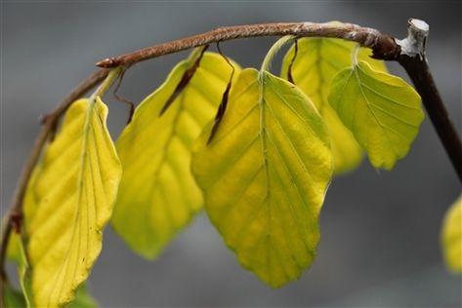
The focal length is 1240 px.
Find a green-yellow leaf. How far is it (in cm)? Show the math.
Location: (266, 175)
Endpoints: (262, 72), (272, 285)
Apparent size = √((272 - 262)² + (285 - 72)²) = 213 px
True size ≈ 6.3 cm
Distance from the camera = focal length × true size / apparent size = 1240 × 6.3 / 213 = 36.7 cm
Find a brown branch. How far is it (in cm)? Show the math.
Location: (261, 30)
Endpoints: (97, 65), (393, 39)
Apparent size = √((393 - 97)² + (65 - 39)²) = 297 px
True size ≈ 8.4 cm
Distance from the camera = focal length × true size / apparent size = 1240 × 8.4 / 297 = 35.1 cm
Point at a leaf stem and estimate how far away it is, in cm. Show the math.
Location: (108, 82)
Endpoints: (94, 97), (122, 66)
Apparent size = √((122 - 94)² + (97 - 66)²) = 42 px
True size ≈ 1.2 cm
Distance from the camera = focal length × true size / apparent size = 1240 × 1.2 / 42 = 35.4 cm
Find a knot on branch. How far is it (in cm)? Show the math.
Location: (414, 38)
Endpoints: (409, 56), (420, 19)
Apparent size = √((420 - 409)² + (56 - 19)²) = 39 px
True size ≈ 1.1 cm
Distance from the camera = focal length × true size / apparent size = 1240 × 1.1 / 39 = 35.0 cm
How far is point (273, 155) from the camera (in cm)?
36.5
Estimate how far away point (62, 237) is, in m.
0.372
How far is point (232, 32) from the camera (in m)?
0.345
